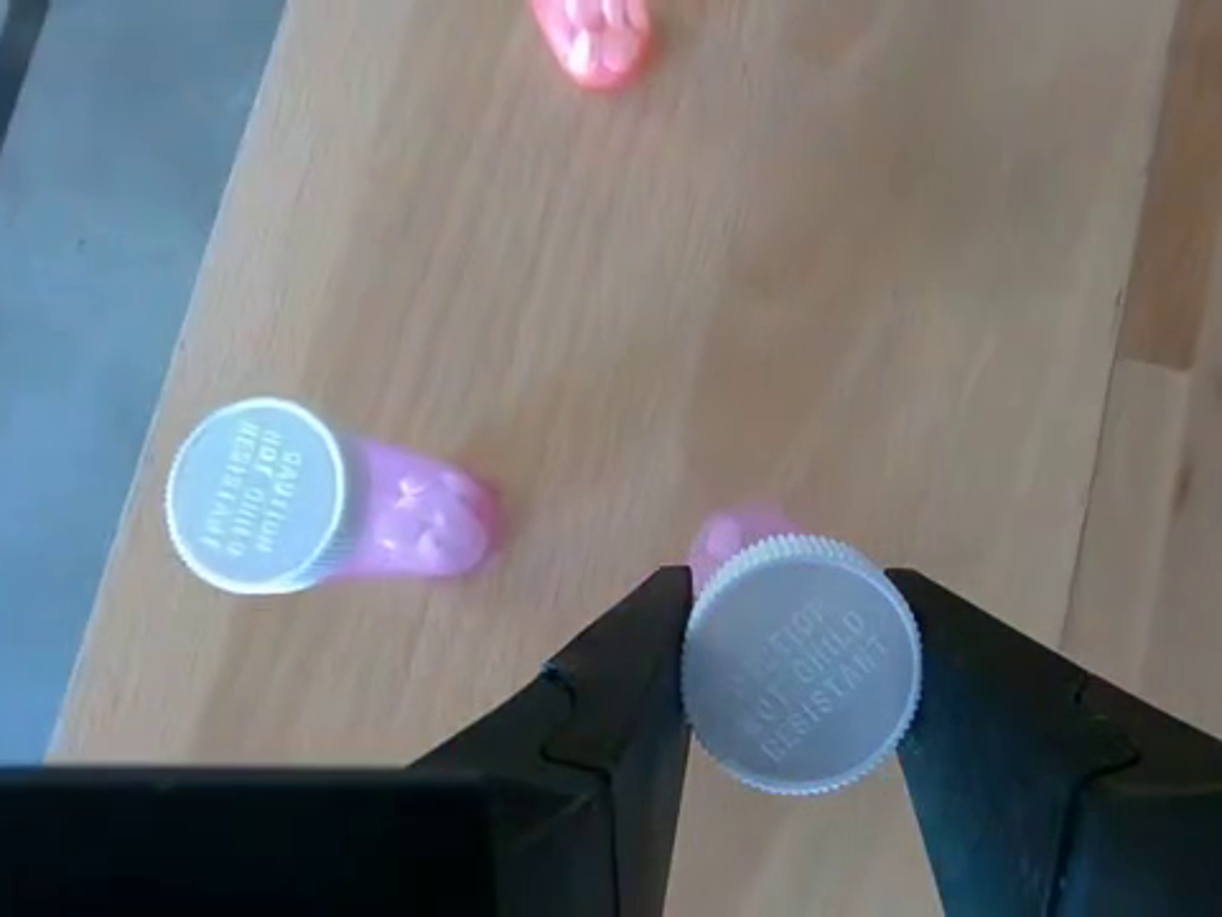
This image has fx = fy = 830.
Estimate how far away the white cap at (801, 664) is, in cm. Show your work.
Actual span: about 2.8 cm
Edges: (801, 536), (801, 793)
Apparent span = 793 - 536 = 257 px
Distance = focal length * actual span / apparent span = 830 * 2.8 / 257 = 9.0 cm
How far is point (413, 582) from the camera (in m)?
0.169
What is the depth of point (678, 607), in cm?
9.1
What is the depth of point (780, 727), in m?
0.087
